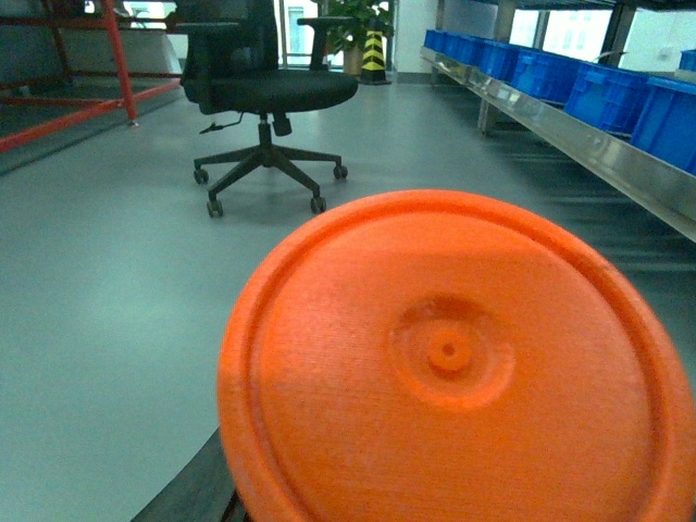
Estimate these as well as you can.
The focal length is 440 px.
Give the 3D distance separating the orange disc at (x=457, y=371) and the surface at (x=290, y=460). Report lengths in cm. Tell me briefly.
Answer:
I get 3.0 centimetres.
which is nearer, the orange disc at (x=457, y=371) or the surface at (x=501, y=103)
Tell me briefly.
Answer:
Closer: the orange disc at (x=457, y=371)
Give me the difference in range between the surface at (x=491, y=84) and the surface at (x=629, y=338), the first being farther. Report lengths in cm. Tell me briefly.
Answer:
Roughly 202.7 centimetres.
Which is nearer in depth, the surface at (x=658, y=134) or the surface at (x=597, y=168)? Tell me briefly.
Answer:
The surface at (x=658, y=134) is closer.
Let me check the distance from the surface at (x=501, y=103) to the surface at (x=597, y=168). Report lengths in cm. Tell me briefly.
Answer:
That's roughly 88.3 centimetres.
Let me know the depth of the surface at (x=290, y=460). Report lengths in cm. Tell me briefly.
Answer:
It's 6.9 centimetres away.
